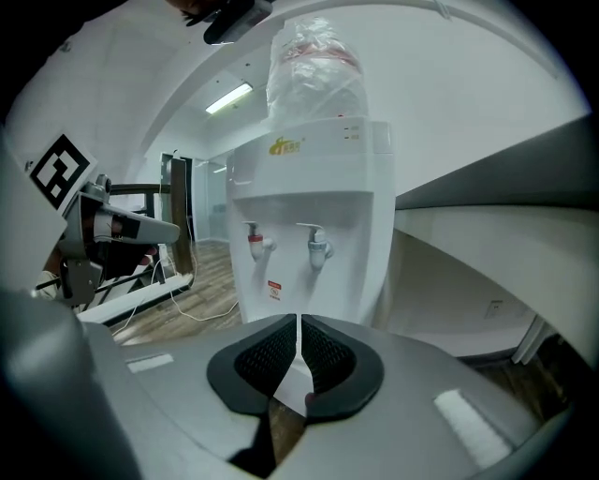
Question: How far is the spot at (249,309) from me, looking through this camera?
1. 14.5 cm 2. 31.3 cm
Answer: 2.

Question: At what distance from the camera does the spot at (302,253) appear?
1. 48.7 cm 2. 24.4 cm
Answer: 2.

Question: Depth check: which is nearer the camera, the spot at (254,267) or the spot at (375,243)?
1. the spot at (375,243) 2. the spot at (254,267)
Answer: 1.

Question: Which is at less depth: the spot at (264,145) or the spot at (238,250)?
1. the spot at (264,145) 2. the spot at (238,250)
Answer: 1.

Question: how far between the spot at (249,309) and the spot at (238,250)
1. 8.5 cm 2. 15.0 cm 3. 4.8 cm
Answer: 2.

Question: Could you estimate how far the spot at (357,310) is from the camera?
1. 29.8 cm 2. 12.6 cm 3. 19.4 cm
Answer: 3.

